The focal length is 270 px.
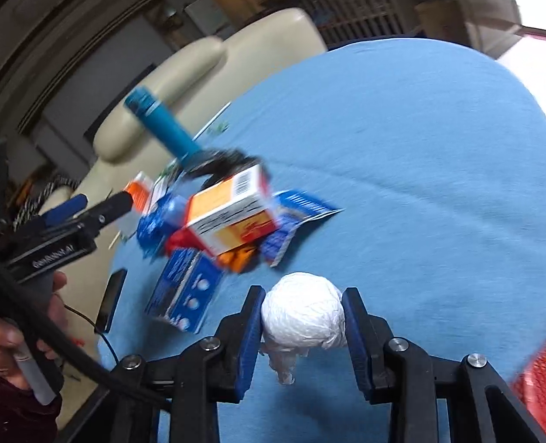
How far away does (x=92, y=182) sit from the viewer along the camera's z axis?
2.366 feet

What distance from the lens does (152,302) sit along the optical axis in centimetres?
26.5

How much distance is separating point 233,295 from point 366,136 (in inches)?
9.28

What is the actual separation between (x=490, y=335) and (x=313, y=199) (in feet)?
0.681

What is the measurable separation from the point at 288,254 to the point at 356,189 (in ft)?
0.303

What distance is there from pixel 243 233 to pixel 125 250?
18.88 inches

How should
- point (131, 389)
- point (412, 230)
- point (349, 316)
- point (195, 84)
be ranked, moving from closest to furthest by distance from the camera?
point (131, 389) < point (349, 316) < point (412, 230) < point (195, 84)

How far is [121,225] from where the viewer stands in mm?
549

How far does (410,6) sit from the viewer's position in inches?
50.23

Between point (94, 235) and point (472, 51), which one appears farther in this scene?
point (472, 51)

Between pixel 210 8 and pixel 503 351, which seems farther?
pixel 210 8

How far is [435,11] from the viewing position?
3.881 ft

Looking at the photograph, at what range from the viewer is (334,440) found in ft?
0.422

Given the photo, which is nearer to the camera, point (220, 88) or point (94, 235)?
point (94, 235)

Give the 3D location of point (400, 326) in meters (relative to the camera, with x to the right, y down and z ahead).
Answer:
(0.084, 0.071, 0.155)

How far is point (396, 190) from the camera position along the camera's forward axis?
0.738 ft

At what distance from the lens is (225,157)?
319 millimetres

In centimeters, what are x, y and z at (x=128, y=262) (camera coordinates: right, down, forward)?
(-31.5, 8.7, 51.9)

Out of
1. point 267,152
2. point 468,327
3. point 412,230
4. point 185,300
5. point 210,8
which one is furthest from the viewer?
point 210,8

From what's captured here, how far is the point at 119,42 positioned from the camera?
313.8 cm

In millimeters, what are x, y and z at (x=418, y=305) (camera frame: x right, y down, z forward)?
(97, 57, 156)

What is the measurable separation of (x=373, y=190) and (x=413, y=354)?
19.7 centimetres

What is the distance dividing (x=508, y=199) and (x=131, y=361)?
0.251 meters
